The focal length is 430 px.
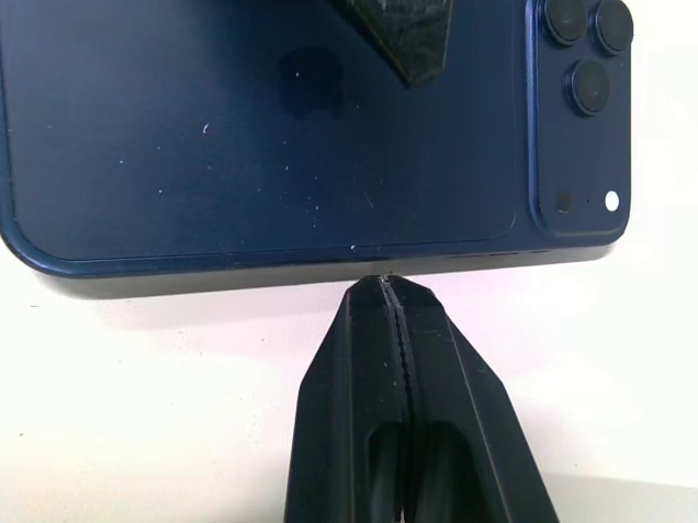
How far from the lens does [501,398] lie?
6.4 centimetres

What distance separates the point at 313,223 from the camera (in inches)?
4.41

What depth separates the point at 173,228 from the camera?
0.101 m

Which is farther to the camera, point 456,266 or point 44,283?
point 456,266

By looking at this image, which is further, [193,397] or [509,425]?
[193,397]

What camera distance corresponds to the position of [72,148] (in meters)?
0.093

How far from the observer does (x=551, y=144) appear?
0.147m

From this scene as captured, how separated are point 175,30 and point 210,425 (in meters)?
0.097

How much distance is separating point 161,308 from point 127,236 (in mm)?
20

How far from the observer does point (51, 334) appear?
97 mm

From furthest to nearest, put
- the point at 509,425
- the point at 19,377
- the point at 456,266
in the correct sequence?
the point at 456,266, the point at 19,377, the point at 509,425

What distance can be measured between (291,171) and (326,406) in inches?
2.66

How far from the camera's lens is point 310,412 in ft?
0.199

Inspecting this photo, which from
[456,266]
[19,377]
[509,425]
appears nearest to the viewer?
[509,425]

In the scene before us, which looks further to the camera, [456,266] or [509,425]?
[456,266]

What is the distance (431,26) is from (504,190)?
7.4 cm

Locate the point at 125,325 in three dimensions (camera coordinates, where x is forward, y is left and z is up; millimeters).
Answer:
(103, 54, -15)

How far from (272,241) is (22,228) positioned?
0.174ft

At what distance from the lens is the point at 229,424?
0.354 ft

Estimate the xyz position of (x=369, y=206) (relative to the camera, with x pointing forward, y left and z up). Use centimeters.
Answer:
(11.7, -0.5, 1.5)

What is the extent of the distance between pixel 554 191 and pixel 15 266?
0.155 meters

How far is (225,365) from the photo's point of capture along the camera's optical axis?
0.358 ft

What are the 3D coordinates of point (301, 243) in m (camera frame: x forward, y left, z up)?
(0.111, 0.012, 0.004)
